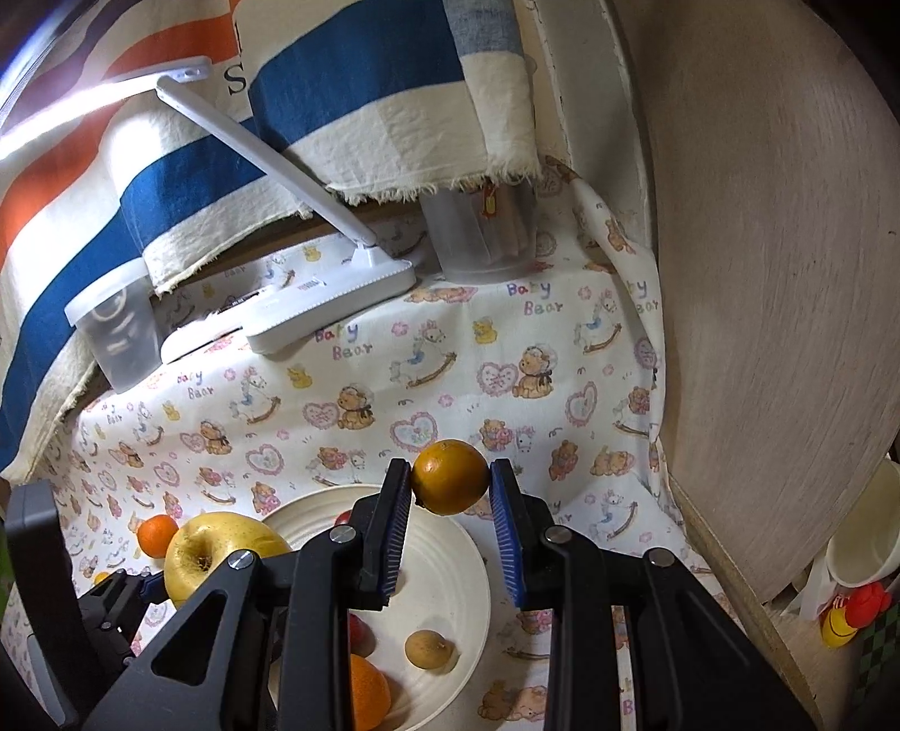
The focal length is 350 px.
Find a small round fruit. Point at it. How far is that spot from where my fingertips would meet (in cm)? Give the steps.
Where the fingertips would meet: at (452, 474), depth ~ 12.9 cm
Small round fruit: at (451, 475), depth ~ 11.3 cm
Forward = object depth - fingertip depth = 11.3 - 12.9 = -1.6 cm
Right of the fingertips ~ -0.1 cm
Down from the fingertips ~ -0.4 cm
Total distance = sqrt(forward**2 + right**2 + down**2) = sqrt((-1.6)**2 + (-0.1)**2 + (-0.4)**2) = 1.7 cm
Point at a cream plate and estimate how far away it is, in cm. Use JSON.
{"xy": [442, 595], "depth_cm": 18.4}
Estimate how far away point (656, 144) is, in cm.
15.8
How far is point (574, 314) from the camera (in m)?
0.228
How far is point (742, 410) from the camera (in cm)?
14.9
